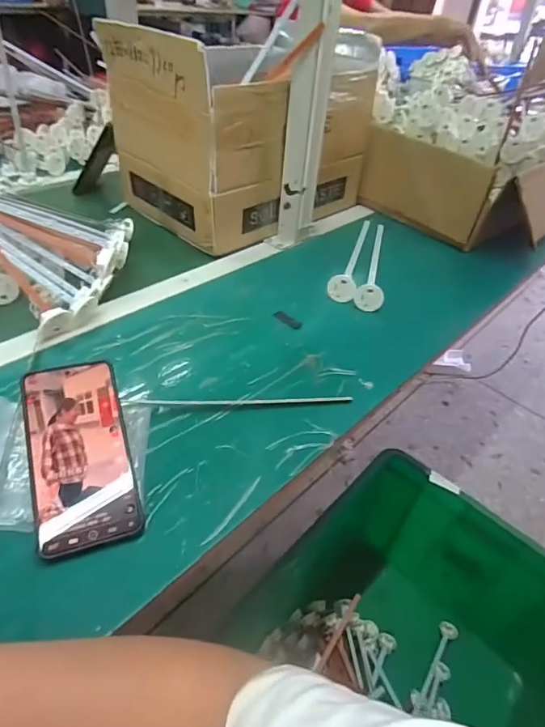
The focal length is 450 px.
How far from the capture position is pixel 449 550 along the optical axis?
96.7cm

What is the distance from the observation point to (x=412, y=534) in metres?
0.987

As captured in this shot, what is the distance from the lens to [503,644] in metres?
0.981

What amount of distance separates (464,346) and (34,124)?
5.460ft

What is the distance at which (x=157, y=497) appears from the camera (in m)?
0.383

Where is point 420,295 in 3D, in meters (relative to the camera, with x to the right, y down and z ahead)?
(0.216, -0.099, 0.659)

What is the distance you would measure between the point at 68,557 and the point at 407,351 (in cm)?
42.1

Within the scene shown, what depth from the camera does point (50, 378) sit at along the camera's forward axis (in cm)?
40.4

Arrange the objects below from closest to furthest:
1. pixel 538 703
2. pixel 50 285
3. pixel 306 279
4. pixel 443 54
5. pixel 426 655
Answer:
pixel 50 285 < pixel 306 279 < pixel 538 703 < pixel 426 655 < pixel 443 54

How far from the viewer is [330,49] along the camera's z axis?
59.5 cm

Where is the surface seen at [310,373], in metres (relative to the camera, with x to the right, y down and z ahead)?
(0.044, 0.012, 0.525)

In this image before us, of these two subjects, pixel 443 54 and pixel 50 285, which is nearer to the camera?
pixel 50 285

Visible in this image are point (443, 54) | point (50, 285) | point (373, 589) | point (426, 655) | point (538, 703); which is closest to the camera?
point (50, 285)

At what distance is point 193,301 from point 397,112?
572 millimetres

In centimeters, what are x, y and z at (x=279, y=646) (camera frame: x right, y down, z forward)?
(1.4, 55.6, 88.7)

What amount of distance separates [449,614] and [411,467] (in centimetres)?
43.1

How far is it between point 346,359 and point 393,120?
56.8cm

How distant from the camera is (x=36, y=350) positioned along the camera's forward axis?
0.502 m

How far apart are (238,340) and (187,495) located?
21.8cm

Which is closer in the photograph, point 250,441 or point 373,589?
point 250,441

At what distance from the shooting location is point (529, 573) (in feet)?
2.858

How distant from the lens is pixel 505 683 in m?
0.969
